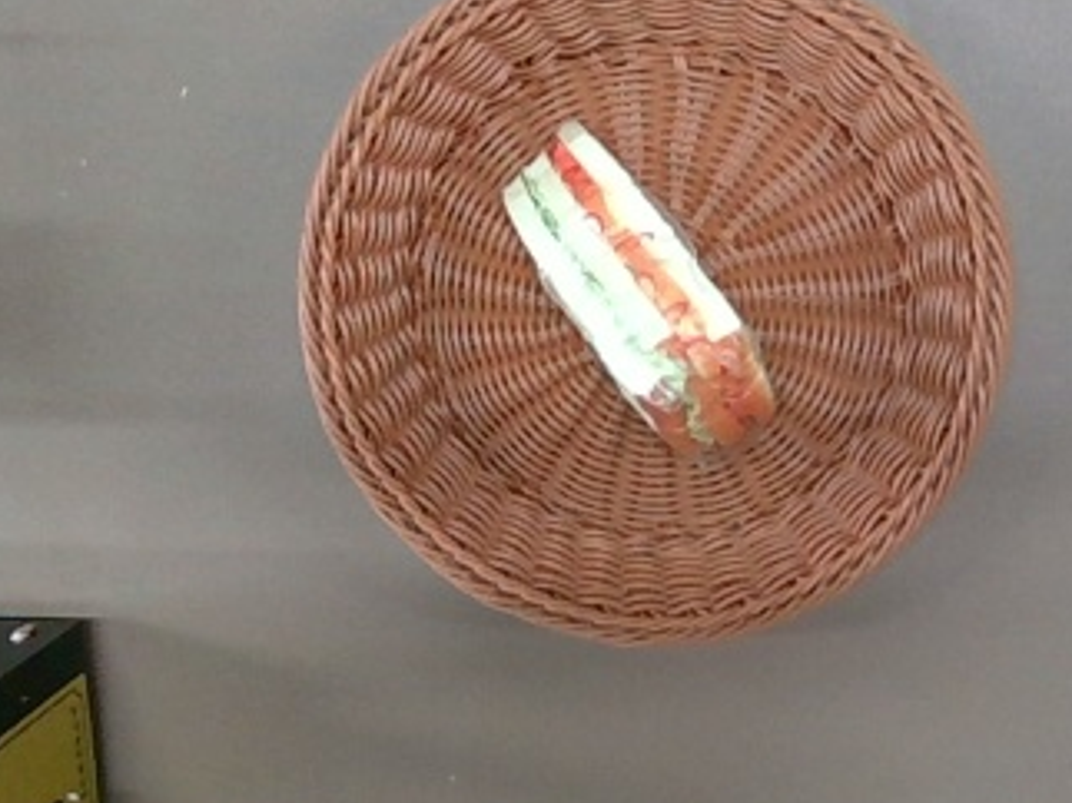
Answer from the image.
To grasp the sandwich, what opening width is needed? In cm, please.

5.1 centimetres

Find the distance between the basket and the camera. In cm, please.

55.0 centimetres

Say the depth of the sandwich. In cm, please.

47.8 centimetres

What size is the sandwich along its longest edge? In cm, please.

14.3 centimetres

